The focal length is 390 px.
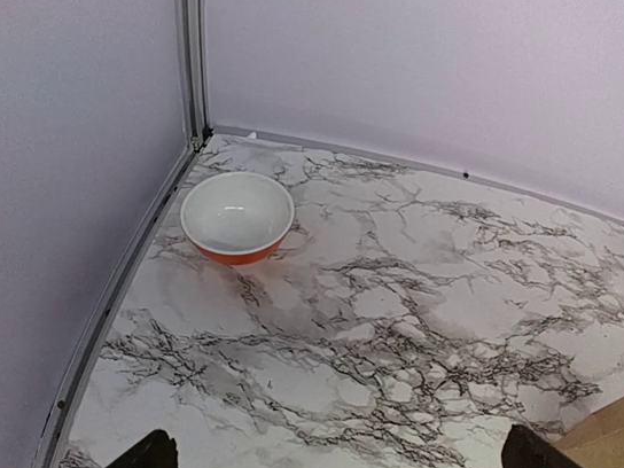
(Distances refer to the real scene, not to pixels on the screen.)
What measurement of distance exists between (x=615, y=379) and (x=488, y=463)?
21.9 centimetres

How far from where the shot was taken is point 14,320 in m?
0.271

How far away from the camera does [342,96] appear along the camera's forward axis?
21.19 inches

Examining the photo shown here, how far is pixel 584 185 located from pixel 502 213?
20.0 cm

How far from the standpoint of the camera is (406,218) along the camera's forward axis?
0.486m

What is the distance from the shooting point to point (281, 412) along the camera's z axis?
314 mm

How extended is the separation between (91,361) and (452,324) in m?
0.377

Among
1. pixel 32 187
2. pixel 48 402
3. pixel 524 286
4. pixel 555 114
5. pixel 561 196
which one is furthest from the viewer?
pixel 561 196

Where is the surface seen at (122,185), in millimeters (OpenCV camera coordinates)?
(-231, -61, 432)

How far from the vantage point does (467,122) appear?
20.66 inches

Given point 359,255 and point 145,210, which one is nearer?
point 359,255

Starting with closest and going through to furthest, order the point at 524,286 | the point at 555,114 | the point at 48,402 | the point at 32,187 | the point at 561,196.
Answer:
the point at 32,187, the point at 48,402, the point at 524,286, the point at 555,114, the point at 561,196

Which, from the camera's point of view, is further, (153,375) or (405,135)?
(405,135)

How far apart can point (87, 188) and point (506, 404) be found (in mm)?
486

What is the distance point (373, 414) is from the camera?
0.318 metres

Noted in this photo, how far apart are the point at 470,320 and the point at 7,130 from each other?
1.567 ft

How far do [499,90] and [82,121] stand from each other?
51.8cm

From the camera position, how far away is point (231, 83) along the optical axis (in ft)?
1.803

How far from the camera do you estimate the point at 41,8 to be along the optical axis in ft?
0.751

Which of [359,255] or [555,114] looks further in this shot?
[555,114]

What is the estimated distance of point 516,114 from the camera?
494mm

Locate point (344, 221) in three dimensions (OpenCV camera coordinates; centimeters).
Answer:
(4.0, -1.5, 47.0)

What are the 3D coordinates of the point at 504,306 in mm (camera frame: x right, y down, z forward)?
(223, 83, 406)
